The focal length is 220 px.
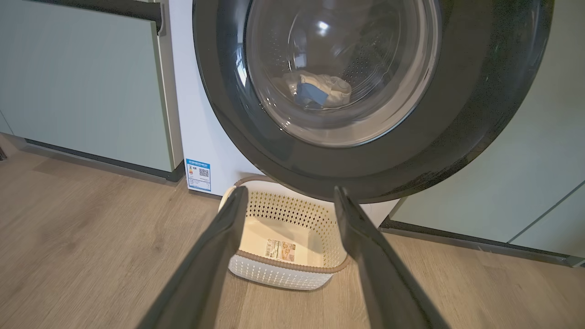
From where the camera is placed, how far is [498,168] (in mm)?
517

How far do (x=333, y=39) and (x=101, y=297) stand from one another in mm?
715

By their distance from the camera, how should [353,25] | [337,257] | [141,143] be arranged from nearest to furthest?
[353,25]
[337,257]
[141,143]

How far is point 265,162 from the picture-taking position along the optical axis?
480mm

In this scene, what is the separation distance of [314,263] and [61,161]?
0.896 meters

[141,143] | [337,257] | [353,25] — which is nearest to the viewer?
[353,25]

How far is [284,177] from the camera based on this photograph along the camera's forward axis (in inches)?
18.54

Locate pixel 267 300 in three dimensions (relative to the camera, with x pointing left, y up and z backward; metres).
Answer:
(0.054, -0.324, -0.507)

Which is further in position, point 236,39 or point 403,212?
point 403,212

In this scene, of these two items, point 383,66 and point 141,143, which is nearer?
point 383,66

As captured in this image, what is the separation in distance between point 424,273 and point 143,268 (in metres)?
0.754

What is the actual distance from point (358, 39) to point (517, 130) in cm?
39.5

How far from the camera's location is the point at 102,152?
631 mm

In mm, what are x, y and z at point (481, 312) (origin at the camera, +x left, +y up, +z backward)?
(-519, -419, -574)

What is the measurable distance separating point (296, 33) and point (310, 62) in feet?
0.201

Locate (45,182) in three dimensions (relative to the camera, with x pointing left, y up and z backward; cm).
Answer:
(76.2, -7.1, -65.2)

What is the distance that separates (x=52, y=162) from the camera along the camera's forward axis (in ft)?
2.336

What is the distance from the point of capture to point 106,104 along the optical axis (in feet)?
1.734

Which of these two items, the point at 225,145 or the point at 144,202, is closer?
the point at 225,145

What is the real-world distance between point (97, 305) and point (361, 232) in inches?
24.91

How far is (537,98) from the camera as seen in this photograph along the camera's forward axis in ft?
1.336

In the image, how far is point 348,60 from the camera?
17.03 inches

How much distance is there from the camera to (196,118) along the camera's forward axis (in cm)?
52.8
